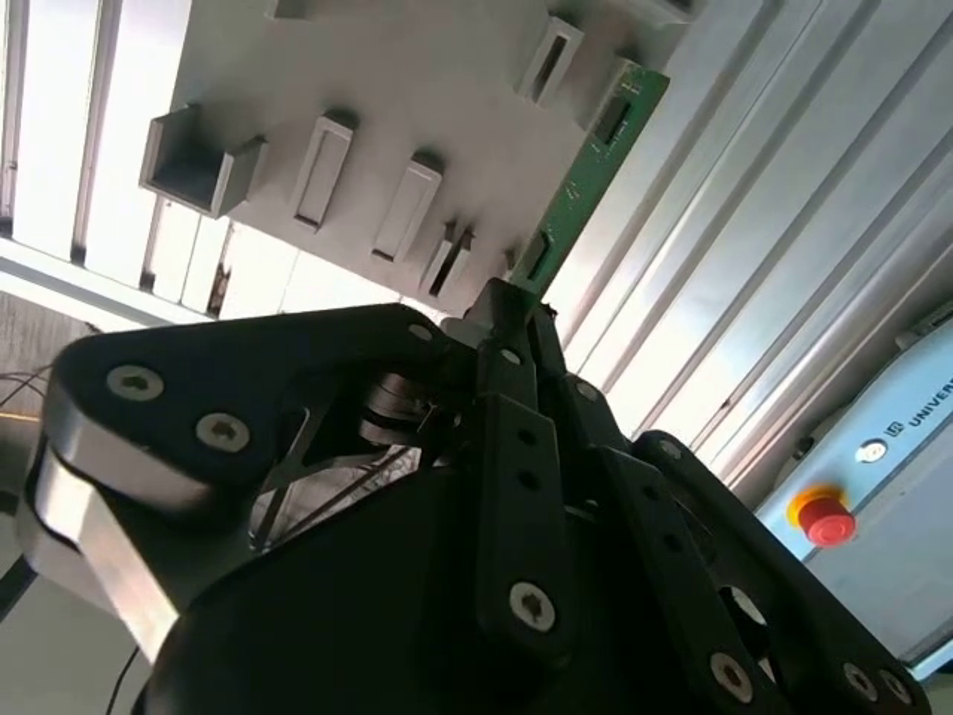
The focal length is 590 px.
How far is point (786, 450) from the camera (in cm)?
39.3
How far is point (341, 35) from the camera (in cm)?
27.1
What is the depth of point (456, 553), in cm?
7.7
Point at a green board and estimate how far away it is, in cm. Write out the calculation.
Pixel: (636, 93)
Edge pixels: (532, 289), (646, 70)
Apparent size = sqrt((646 - 532)^2 + (289 - 70)^2) = 247 px
True size ≈ 6.2 cm
Depth = focal length * true size / apparent size = 590 * 6.2 / 247 = 14.8 cm
